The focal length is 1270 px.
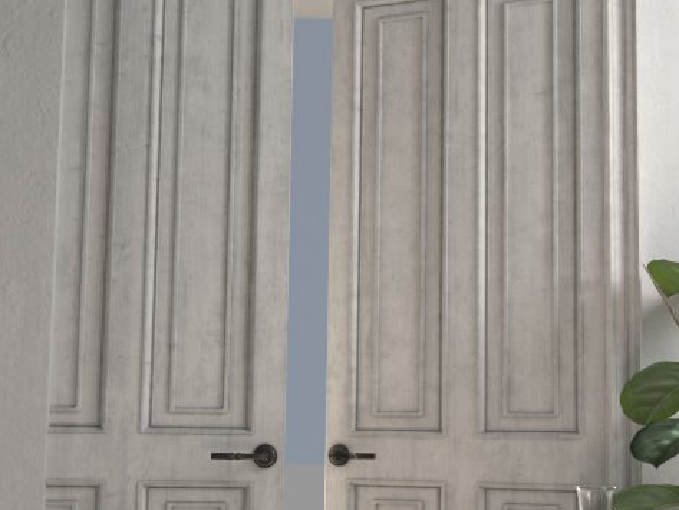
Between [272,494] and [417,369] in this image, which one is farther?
[417,369]

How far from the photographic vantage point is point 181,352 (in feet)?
14.1

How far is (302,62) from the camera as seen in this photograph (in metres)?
44.3

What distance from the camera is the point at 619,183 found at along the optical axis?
429 centimetres

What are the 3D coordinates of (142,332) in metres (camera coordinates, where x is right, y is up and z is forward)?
(-0.66, -0.26, 4.30)

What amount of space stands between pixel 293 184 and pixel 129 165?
40.9 m

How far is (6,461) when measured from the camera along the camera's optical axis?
4.23m

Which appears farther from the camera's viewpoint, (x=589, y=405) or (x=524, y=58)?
(x=524, y=58)

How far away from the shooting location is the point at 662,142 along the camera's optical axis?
4314 mm

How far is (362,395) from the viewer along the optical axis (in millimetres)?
4608

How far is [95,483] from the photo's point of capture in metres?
4.23

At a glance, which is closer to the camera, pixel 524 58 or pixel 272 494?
pixel 272 494

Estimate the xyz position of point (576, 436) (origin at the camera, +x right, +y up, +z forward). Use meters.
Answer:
(0.80, -0.61, 4.23)

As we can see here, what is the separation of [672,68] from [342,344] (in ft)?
4.98

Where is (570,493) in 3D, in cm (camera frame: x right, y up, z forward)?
(78, -80, 424)

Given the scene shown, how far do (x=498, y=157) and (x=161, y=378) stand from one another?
1406 millimetres

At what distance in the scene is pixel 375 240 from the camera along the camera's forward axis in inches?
183

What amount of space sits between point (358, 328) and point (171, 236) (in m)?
0.77

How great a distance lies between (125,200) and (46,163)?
29 centimetres

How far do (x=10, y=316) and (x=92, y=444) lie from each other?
0.51 metres

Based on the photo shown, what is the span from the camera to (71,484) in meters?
4.24
